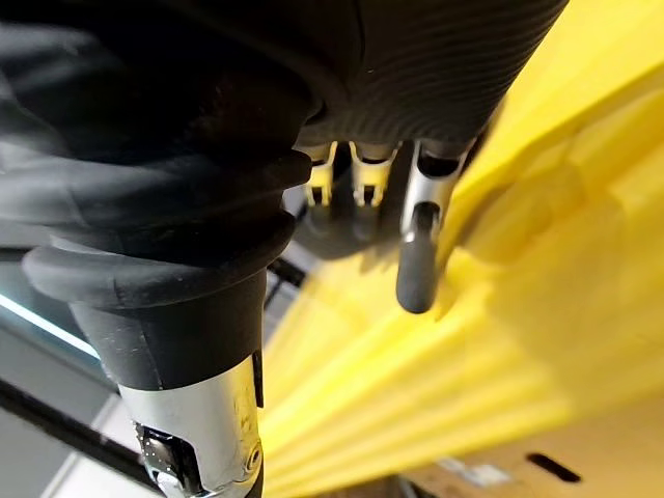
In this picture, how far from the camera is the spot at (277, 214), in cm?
Approximately 6.7 cm.

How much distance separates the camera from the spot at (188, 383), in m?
It's roughly 0.068 m from the lens.

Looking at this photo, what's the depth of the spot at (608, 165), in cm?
That's 11.6 cm.

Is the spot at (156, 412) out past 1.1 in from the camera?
Yes

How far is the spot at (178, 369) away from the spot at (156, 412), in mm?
Estimated: 15 mm.

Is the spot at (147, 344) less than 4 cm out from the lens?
No

